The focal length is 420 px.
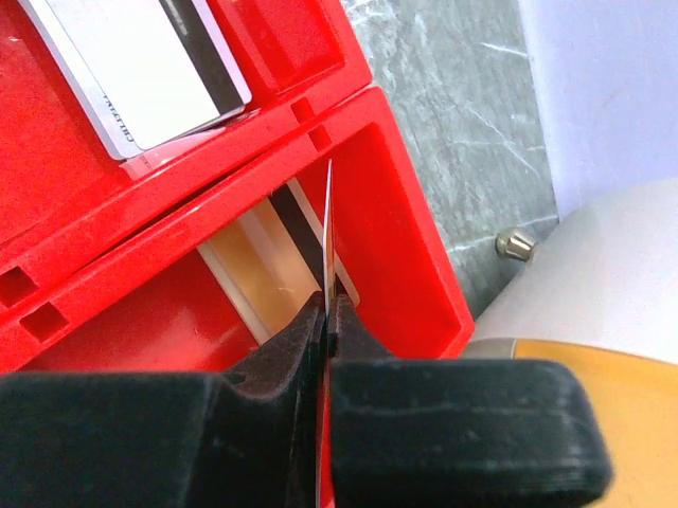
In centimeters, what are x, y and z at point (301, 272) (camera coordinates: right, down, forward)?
(-2.3, 1.1, 21.5)

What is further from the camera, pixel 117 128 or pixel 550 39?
pixel 550 39

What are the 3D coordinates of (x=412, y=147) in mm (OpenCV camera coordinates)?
(43, -68, 274)

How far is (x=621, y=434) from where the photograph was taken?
16.0cm

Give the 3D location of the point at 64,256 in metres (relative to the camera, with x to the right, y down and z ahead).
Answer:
(-0.065, 0.001, 0.094)

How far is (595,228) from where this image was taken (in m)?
0.252

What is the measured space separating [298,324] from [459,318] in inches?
3.88

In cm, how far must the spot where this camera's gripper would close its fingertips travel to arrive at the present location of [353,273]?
7.8

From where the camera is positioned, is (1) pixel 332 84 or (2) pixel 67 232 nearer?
(2) pixel 67 232

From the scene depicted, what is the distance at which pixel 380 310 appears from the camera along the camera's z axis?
22.6 cm

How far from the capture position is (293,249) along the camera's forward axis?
211 millimetres

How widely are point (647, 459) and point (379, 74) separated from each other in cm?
23.1

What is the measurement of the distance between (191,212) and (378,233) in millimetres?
95

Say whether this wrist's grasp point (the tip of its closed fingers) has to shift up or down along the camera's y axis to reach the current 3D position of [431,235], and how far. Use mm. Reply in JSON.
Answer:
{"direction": "up", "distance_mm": 23}

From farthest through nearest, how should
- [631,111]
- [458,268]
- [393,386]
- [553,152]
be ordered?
[553,152] > [631,111] > [458,268] > [393,386]

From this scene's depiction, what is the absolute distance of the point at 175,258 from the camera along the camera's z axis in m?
0.109

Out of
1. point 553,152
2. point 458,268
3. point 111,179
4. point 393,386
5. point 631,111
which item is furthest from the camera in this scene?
point 553,152

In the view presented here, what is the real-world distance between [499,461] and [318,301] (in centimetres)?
11.2

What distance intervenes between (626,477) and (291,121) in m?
0.193

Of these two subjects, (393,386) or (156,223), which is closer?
(393,386)

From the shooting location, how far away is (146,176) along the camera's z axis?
0.106m

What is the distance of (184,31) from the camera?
0.162 meters

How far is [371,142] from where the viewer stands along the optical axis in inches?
6.14

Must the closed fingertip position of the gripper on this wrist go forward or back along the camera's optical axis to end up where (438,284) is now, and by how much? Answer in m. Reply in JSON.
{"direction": "forward", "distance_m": 0.031}

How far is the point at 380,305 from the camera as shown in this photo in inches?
8.87

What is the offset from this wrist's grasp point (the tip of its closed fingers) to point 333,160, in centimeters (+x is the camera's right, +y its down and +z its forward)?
(-0.3, -5.5, 2.8)
